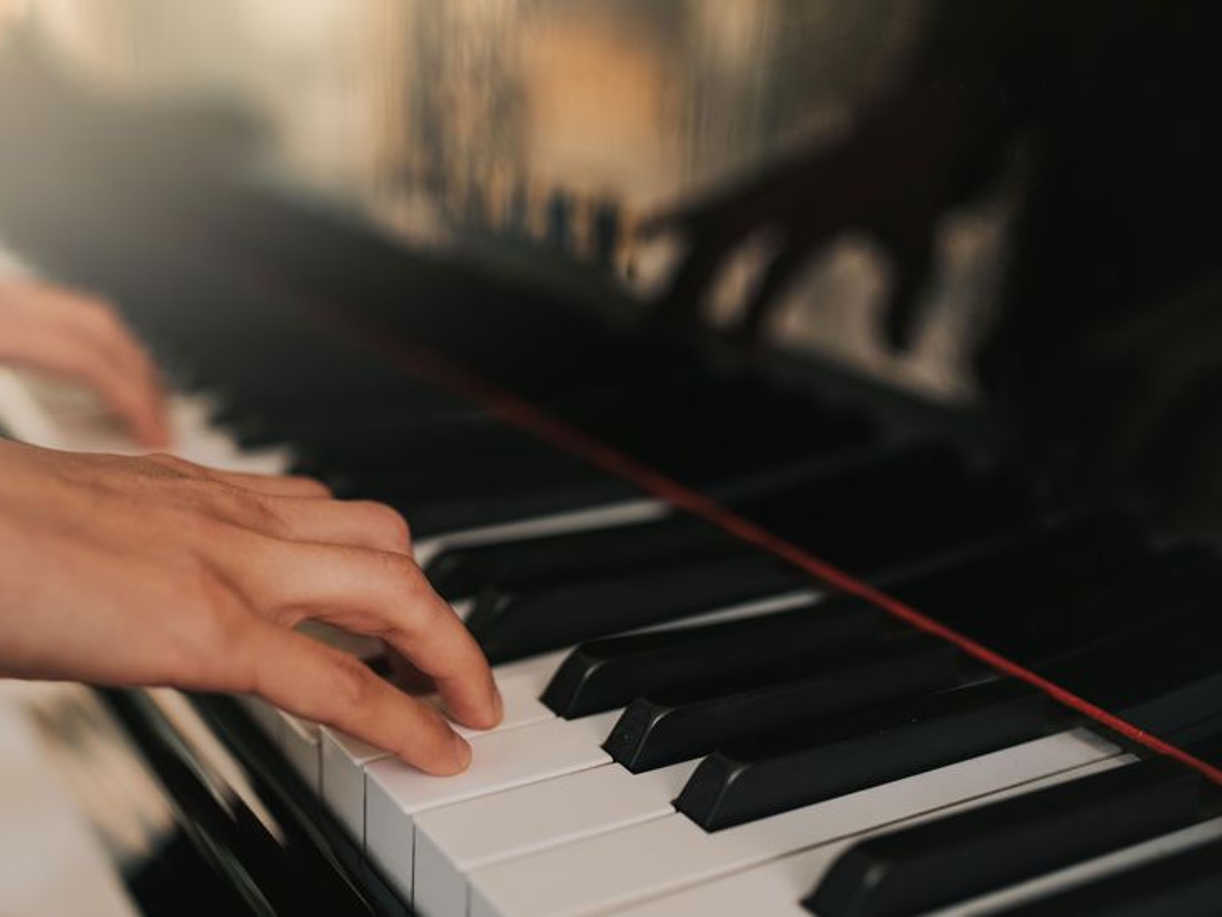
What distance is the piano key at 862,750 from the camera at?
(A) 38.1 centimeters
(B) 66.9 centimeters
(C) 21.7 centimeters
A
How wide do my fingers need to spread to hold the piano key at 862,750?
1.3 centimeters
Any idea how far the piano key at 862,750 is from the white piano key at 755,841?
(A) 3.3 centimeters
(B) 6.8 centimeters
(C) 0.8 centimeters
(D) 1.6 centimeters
A
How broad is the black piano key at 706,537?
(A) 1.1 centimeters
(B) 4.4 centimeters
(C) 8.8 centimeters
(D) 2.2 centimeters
A
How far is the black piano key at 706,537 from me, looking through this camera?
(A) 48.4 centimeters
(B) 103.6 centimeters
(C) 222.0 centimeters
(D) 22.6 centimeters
A
